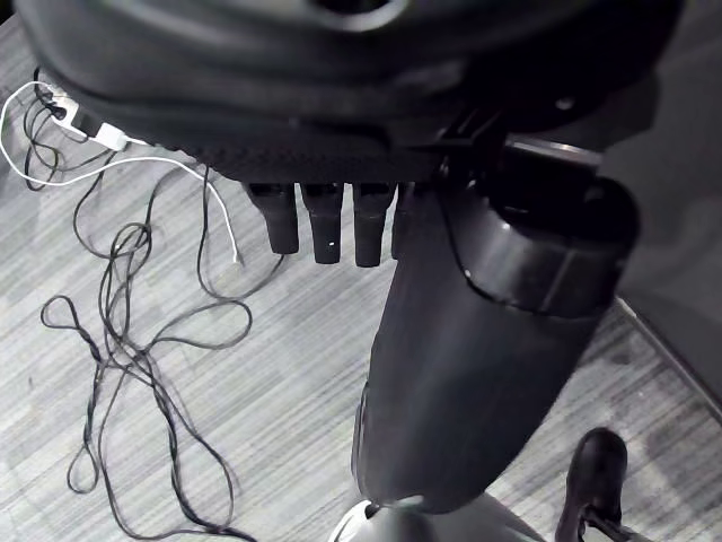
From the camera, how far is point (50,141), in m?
0.86 m

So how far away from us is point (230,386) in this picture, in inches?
27 in

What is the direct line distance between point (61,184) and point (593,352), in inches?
47 in

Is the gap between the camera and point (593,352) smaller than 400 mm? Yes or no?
no

